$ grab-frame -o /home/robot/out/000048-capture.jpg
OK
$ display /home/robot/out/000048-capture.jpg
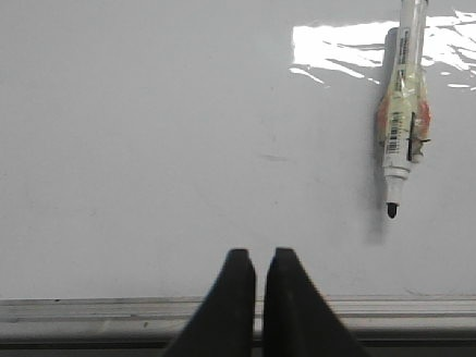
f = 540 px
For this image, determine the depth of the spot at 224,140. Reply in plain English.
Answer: The distance from the camera to the spot at 224,140 is 0.314 m.
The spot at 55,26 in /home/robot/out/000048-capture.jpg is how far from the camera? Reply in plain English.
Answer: The z-distance from the camera to the spot at 55,26 in /home/robot/out/000048-capture.jpg is 0.338 m.
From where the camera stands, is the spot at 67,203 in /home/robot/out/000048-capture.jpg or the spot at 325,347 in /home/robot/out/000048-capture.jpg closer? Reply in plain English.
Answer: Looking at the spot at 67,203 in /home/robot/out/000048-capture.jpg and the spot at 325,347 in /home/robot/out/000048-capture.jpg, the camera sits closer to the spot at 325,347 in /home/robot/out/000048-capture.jpg.
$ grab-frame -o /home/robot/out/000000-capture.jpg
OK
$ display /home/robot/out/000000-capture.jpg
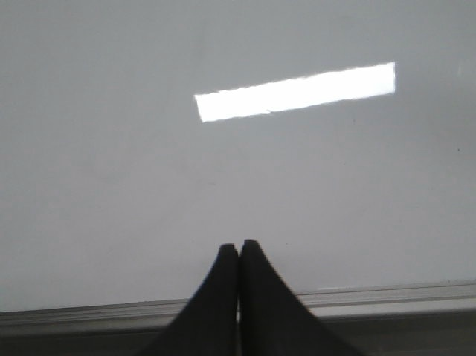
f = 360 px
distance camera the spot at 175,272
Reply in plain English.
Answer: The range from the camera to the spot at 175,272 is 0.281 m.
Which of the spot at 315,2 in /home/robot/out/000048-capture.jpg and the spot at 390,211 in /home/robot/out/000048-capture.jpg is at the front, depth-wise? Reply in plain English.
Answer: When the spot at 315,2 in /home/robot/out/000048-capture.jpg and the spot at 390,211 in /home/robot/out/000048-capture.jpg are compared by distance to the camera, the closer is the spot at 390,211 in /home/robot/out/000048-capture.jpg.
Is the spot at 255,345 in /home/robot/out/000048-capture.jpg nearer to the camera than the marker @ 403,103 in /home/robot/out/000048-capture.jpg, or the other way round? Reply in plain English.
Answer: Of the marker @ 403,103 in /home/robot/out/000048-capture.jpg and the spot at 255,345 in /home/robot/out/000048-capture.jpg, nearest the camera position is the spot at 255,345 in /home/robot/out/000048-capture.jpg.
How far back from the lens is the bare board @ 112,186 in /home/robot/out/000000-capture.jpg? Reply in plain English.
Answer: The photo places the bare board @ 112,186 in /home/robot/out/000000-capture.jpg at a depth of 0.304 m.
